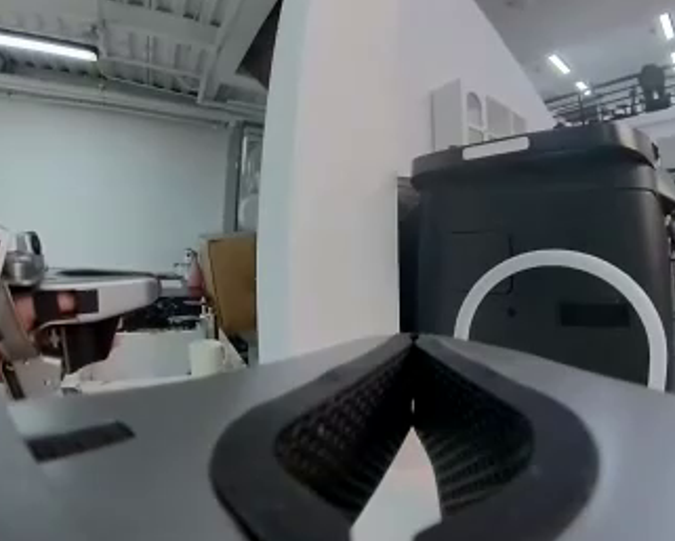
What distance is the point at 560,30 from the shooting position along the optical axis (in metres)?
3.298

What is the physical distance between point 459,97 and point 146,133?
3.547 metres

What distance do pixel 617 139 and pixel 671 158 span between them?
18.014ft

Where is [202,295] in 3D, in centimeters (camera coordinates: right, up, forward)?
(-71.9, -15.1, 175.8)

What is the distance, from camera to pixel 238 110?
3381mm

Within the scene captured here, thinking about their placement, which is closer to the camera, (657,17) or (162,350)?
(162,350)

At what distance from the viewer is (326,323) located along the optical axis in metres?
0.604

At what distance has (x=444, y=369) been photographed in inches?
3.71

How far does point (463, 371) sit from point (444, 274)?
0.597 m

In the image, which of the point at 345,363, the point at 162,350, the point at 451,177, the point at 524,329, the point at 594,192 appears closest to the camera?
the point at 345,363

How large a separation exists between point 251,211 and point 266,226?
168.9 cm

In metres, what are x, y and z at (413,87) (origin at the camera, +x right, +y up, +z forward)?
(0.462, 1.190, 1.811)

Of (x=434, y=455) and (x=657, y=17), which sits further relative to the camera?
(x=657, y=17)

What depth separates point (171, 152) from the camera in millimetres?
3582

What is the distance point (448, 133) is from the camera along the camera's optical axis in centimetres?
181.6

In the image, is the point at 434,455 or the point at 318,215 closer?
the point at 434,455

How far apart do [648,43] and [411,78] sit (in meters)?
4.605

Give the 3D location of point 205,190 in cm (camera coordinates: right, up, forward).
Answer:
(-162.9, 89.6, 379.6)

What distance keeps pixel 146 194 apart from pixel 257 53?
2.131 m

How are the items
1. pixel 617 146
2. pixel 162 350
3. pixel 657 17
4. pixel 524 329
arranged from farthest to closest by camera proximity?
1. pixel 657 17
2. pixel 162 350
3. pixel 524 329
4. pixel 617 146

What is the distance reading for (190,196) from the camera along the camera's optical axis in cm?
372.6

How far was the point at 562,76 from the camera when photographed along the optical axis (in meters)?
3.870

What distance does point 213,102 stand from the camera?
3235mm
